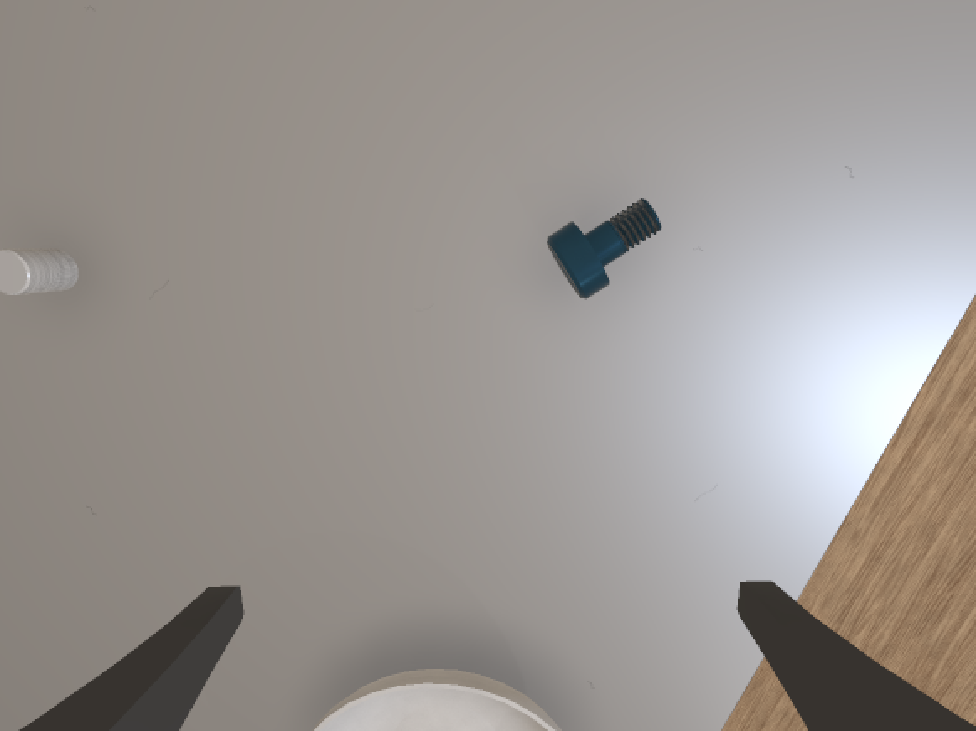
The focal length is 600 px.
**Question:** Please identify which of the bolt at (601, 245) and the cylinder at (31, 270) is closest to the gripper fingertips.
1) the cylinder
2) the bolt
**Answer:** 2) the bolt

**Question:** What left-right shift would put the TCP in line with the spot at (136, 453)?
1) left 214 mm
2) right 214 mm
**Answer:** 1) left 214 mm

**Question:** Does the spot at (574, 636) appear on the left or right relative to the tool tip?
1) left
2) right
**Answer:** 2) right

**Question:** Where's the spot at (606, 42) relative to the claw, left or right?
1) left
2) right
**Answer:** 2) right

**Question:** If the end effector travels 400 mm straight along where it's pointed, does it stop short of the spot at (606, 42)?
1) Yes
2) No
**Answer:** 2) No

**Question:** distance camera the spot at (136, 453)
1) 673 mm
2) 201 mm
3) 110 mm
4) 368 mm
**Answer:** 4) 368 mm

